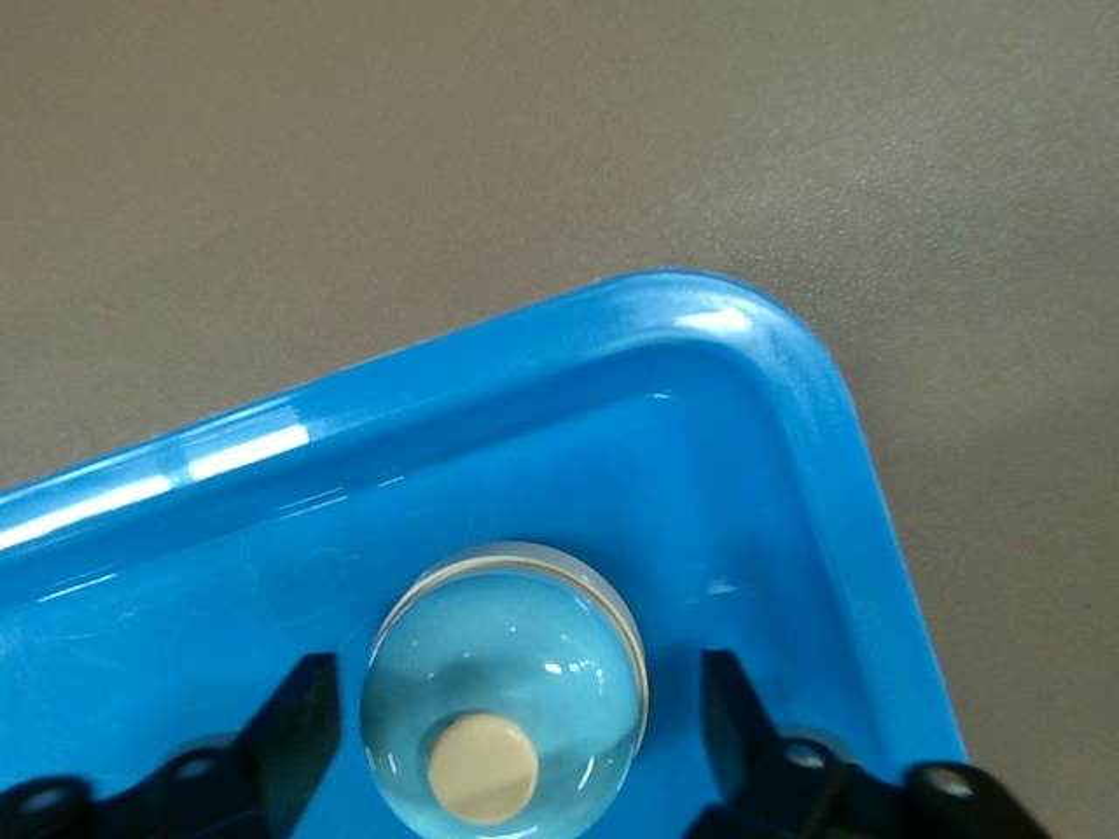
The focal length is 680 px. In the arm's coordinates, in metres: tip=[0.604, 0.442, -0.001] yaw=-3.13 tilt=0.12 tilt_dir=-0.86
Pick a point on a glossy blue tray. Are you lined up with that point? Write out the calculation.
Glossy blue tray: at (651, 423)
Going straight down, the gripper lands at: (519, 668)
Gap right in the image ≈ 0.032 m
Gap up in the image ≈ 0.059 m
Image right, in the arm's axes = (cos(yaw), sin(yaw)) = (cos(-3.13), sin(-3.13)) = (-1.000, -0.012)
Image up, in the arm's axes = (-sin(yaw), cos(yaw)) = (0.012, -1.000)
Move = gap right × image right + gap up × image up = 0.032 × (-1.000, -0.012) + 0.059 × (0.012, -1.000) = (-0.031, -0.059) m
Target = tip + move = (0.604, 0.442) + (-0.031, -0.059) = (0.573, 0.383) m
Distance to move = √((-0.031)² + (-0.059)²) = 0.067 m
Lined up (within 0.02 m)? 0.067 ≥ 0.02, so no
